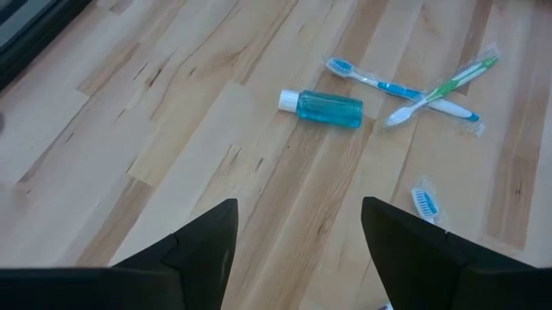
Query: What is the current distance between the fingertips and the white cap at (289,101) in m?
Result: 0.209
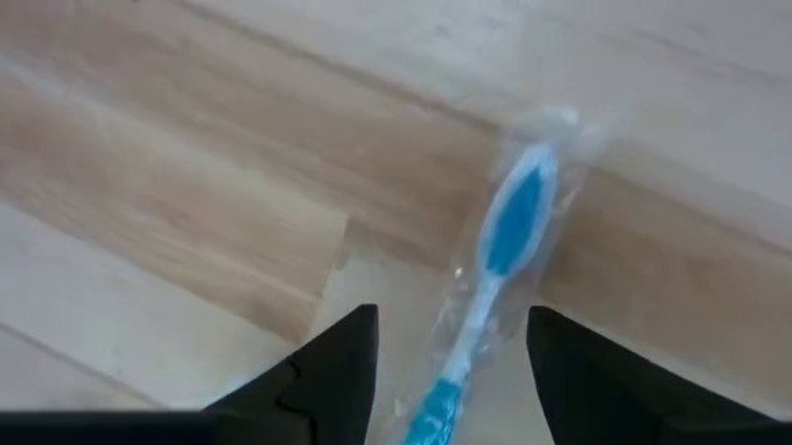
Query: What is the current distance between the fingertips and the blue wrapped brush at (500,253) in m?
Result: 0.021
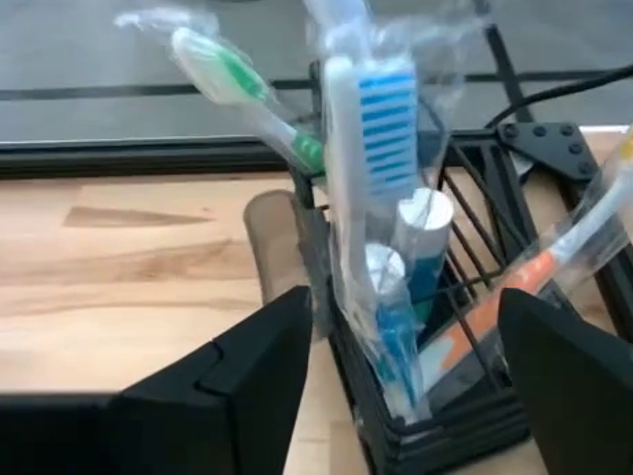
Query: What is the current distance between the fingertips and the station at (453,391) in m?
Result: 0.074
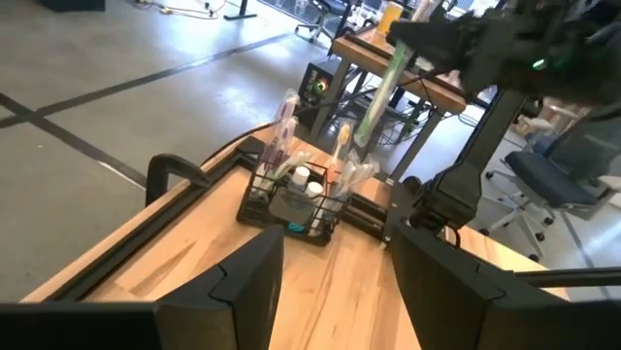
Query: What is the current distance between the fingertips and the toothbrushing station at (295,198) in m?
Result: 0.343
